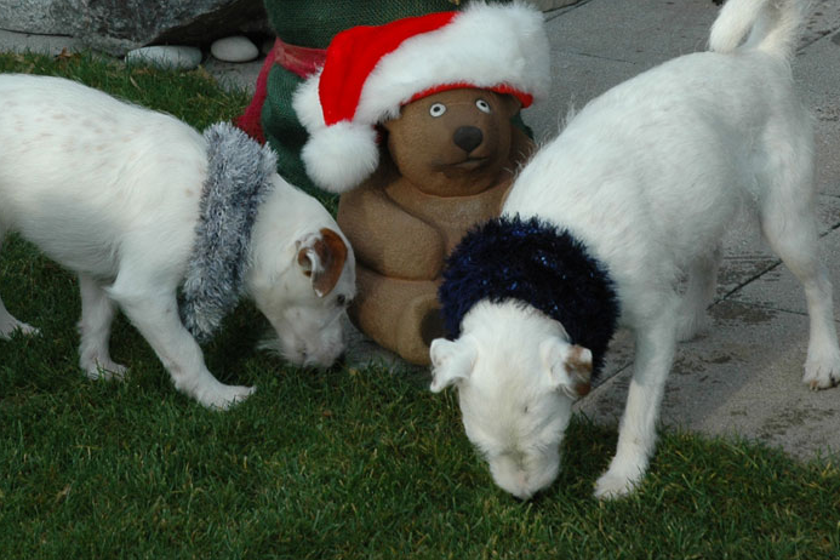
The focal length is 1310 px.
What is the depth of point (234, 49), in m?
6.844
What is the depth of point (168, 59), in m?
6.703
